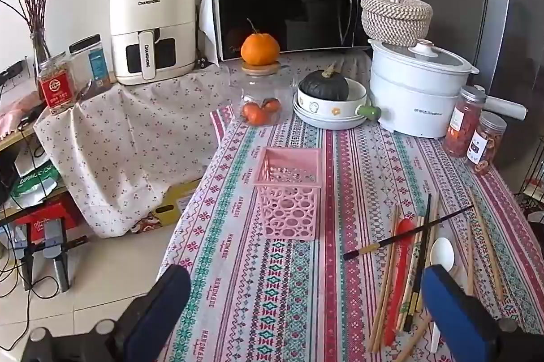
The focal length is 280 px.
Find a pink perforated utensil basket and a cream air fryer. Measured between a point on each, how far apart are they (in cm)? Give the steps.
Pink perforated utensil basket: pixel (295, 209), depth ≈ 32.3 cm
Cream air fryer: pixel (153, 13), depth ≈ 46.7 cm
Offset across the image ≈ 54.4 cm
Depth offset = 46.7 − 32.3 = 14.4 cm
Distance = √(offset across the image² + depth offset²) = √(54.4² + 14.4²) = 56.3 cm
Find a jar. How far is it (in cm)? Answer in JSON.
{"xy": [467, 110], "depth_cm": 45.0}
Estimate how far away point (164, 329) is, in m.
0.076
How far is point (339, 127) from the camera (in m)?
0.556
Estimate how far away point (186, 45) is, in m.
0.576
